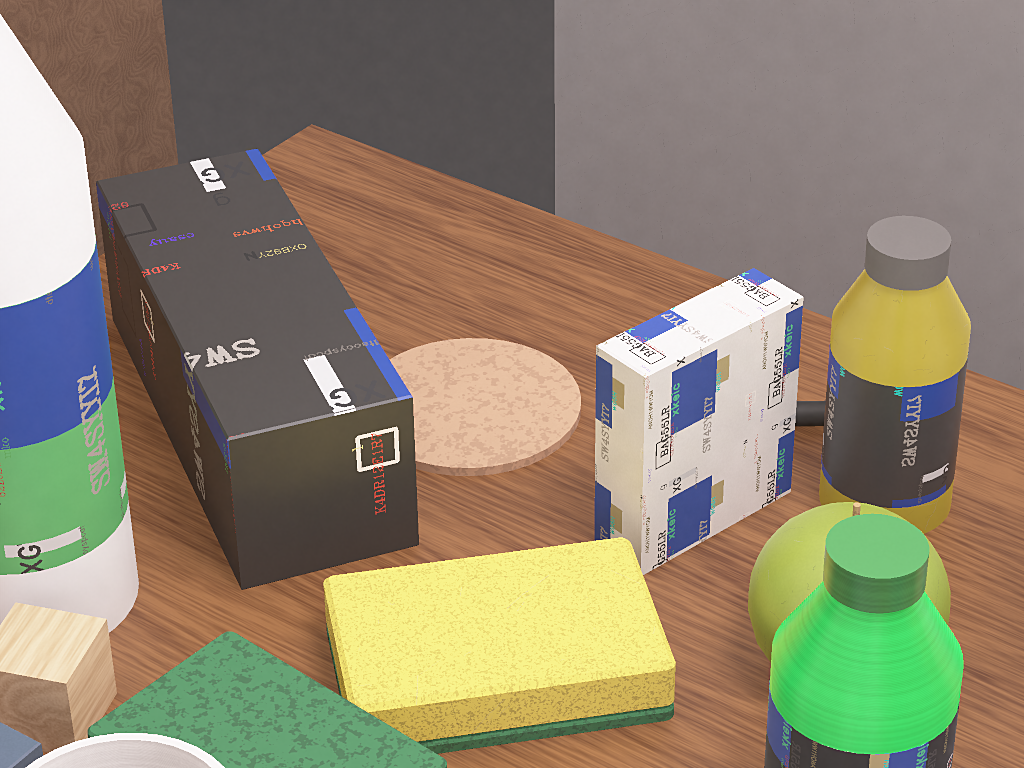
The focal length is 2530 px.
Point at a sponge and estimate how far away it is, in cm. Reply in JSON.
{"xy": [503, 645], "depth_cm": 86.8}
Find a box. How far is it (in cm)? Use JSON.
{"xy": [259, 368], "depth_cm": 93.0}
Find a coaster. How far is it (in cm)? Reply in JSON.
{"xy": [486, 405], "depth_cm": 102.2}
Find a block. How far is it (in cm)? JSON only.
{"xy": [54, 674], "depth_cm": 84.7}
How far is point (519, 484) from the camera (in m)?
0.986
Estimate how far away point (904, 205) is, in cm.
130.4
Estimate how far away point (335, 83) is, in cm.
252.2
